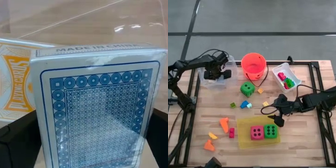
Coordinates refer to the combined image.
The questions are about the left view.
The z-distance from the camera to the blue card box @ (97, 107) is eight centimetres.
